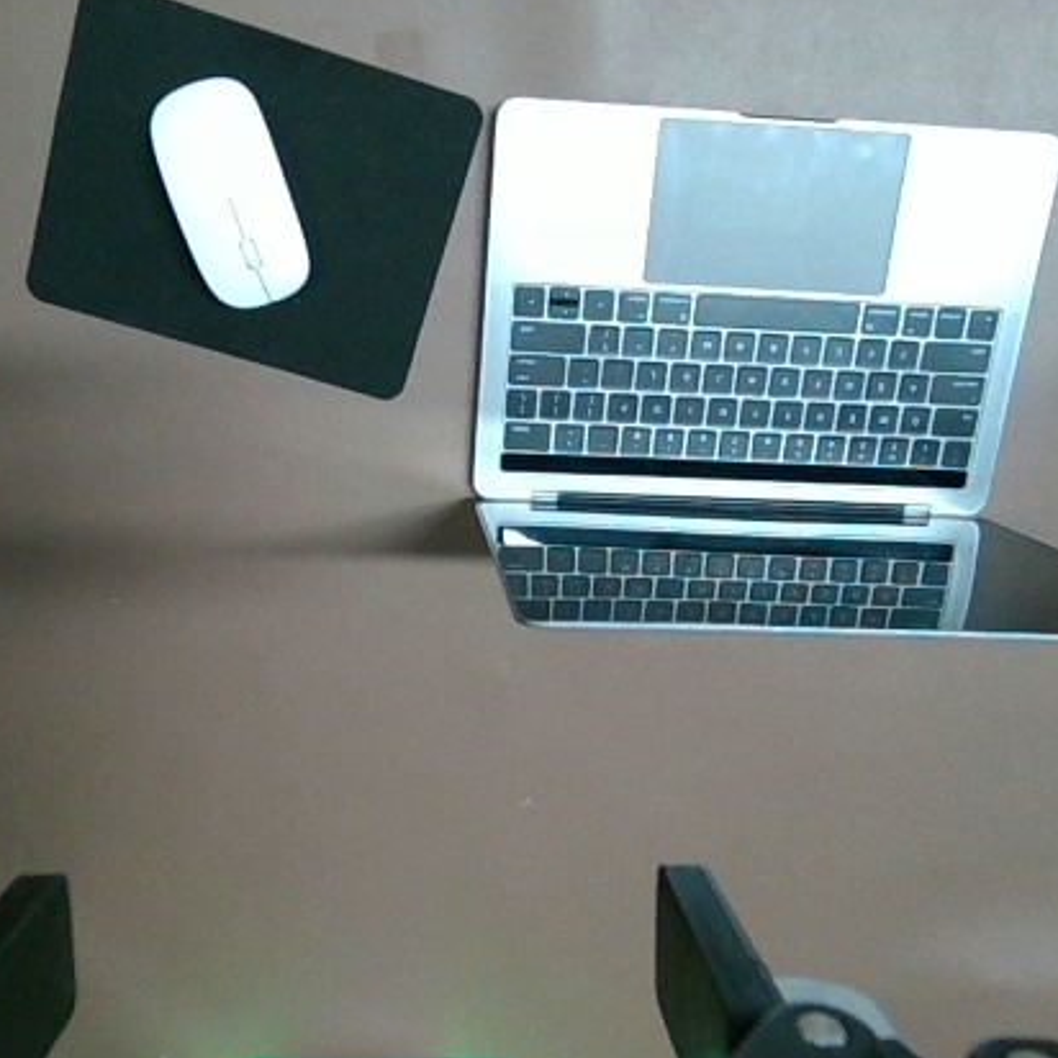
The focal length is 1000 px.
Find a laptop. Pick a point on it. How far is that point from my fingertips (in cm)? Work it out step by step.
Where the fingertips would meet: at (369, 893), depth ≈ 16.4 cm
Laptop: at (751, 327), depth ≈ 54.3 cm
Ahead = object depth − fingertip depth = 54.3 − 16.4 = 37.9 cm
Right of the fingertips ≈ 18.5 cm
Down from the fingertips ≈ -16.6 cm
Distance = √(ahead² + right² + down²) = √(37.9² + 18.5² + (-16.6)²) = 45.3 cm
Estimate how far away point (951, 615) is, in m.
0.405
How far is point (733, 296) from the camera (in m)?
0.537
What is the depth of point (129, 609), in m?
0.578
